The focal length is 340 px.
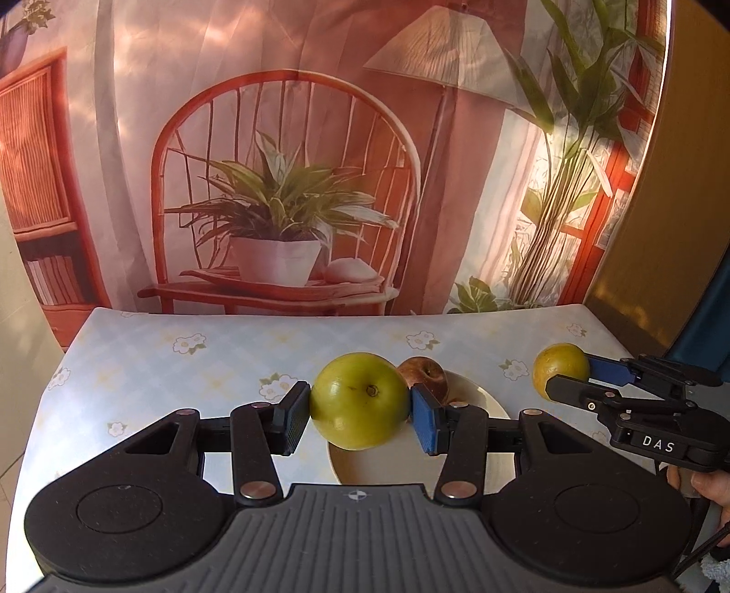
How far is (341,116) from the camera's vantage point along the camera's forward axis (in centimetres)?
39.8

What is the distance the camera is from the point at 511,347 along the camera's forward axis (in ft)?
1.52

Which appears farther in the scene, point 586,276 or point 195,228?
point 586,276

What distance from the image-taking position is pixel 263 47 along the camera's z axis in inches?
12.58

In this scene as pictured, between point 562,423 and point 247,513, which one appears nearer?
point 247,513

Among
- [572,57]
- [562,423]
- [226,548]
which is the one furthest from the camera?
[572,57]

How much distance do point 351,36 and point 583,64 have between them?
1.308 feet

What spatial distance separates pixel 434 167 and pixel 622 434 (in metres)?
0.43

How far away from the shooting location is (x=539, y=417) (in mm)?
89

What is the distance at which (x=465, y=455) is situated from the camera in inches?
2.84

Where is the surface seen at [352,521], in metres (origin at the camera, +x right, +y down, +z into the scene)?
(-0.001, 0.038, 0.052)

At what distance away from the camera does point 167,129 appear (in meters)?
0.36

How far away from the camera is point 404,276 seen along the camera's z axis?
59.0 centimetres

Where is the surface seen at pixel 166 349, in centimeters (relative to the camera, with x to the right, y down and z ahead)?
(-24.1, 5.3, 38.2)

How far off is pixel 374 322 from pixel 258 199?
0.790 ft

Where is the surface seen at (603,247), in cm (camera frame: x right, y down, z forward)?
(56.2, -13.7, 62.6)

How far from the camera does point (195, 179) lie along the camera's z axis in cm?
41.7

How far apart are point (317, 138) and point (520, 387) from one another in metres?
0.42

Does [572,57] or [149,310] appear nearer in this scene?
[572,57]

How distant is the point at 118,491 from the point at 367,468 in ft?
0.91

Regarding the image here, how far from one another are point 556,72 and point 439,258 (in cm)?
39.7

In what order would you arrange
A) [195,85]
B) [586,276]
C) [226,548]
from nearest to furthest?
[226,548] → [195,85] → [586,276]

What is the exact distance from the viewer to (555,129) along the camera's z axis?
1.473 feet
